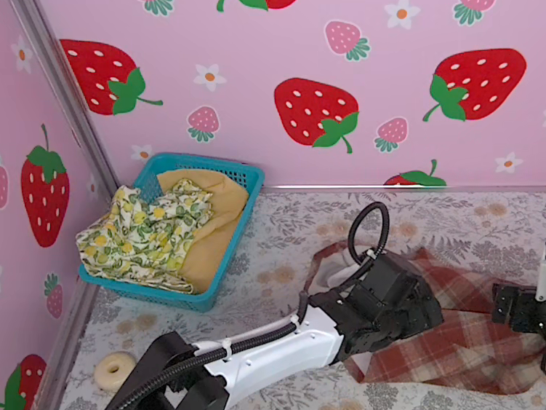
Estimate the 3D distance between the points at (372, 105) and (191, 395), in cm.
79.7
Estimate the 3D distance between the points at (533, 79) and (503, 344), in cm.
53.7
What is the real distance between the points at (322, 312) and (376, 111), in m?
0.615
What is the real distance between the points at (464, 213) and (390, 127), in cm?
26.0
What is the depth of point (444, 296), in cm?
98.4
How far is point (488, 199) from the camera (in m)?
1.228
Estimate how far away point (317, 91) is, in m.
1.090
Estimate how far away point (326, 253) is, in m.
1.043
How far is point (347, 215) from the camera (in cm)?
119.9
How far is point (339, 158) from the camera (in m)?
1.194
